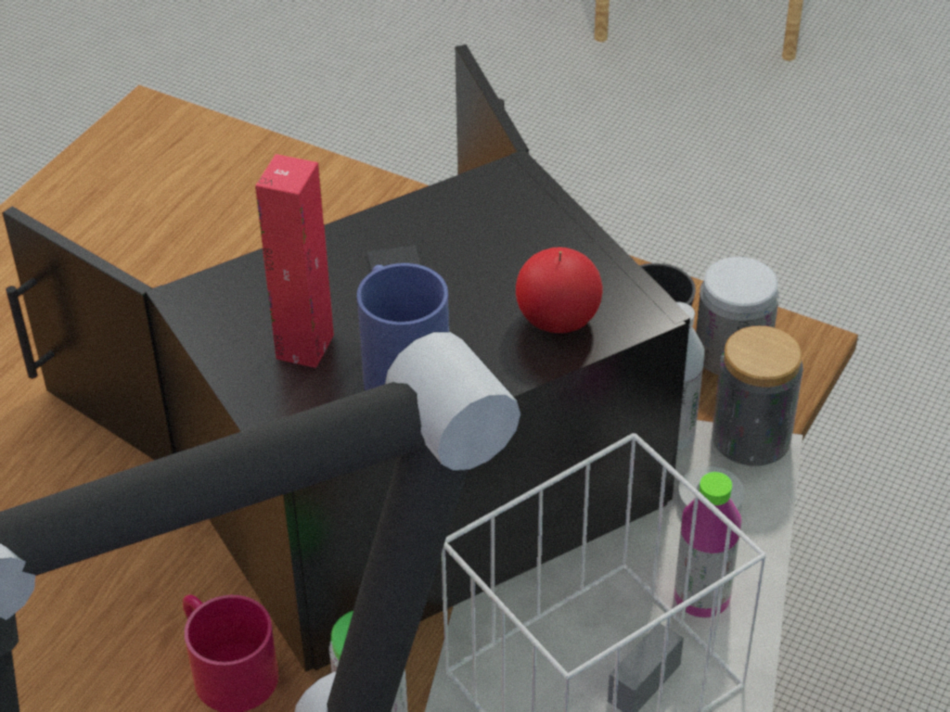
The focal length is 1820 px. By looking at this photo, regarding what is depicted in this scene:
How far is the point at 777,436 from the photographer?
6.266 ft

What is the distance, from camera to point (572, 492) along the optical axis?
179.9cm

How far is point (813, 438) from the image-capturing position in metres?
2.900

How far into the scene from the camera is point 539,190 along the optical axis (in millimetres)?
1865

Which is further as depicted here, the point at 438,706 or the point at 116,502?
the point at 438,706

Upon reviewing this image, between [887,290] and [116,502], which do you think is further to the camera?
[887,290]

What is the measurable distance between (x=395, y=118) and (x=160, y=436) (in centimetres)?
170.4

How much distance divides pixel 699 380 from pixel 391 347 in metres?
0.445

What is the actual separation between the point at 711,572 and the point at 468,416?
1.780ft

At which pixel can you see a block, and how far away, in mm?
(645, 669), 1702 mm

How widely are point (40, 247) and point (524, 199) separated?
19.41 inches

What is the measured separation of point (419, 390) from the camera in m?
1.306

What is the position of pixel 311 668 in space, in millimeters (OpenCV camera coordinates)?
(-158, 303, 1759)

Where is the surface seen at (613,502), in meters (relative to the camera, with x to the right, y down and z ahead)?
(0.141, 0.150, 1.849)

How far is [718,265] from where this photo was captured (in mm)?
2004

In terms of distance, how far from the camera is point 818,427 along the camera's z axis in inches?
114.84

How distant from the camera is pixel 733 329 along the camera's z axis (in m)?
1.981

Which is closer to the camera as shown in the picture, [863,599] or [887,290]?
[863,599]
